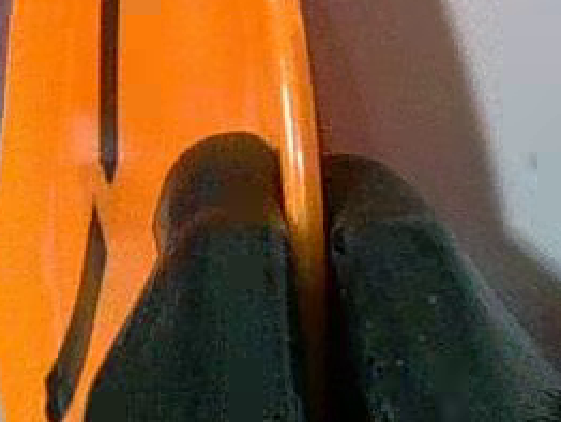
Prompt: how far away is pixel (452,121) from the camera in this shot
I need it in millimetres. Just the number.
Response: 105

Prompt: Please report the distance between the lens and pixel (28,22). I need it in millimetres. Just the number.
Response: 238

Prompt: How far is pixel (28,22) to pixel (433,337) in millimetres? Just the number.
Response: 202

Prompt: Which sits closer to the camera, pixel (557,328) or pixel (105,294), in this frame?
Response: pixel (557,328)

Prompt: Need to know the nearer one: pixel (467,142) or pixel (433,337).
Response: pixel (433,337)

